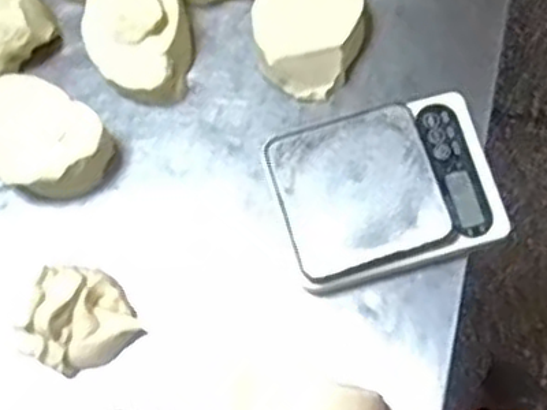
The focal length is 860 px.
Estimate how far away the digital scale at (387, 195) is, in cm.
68.7
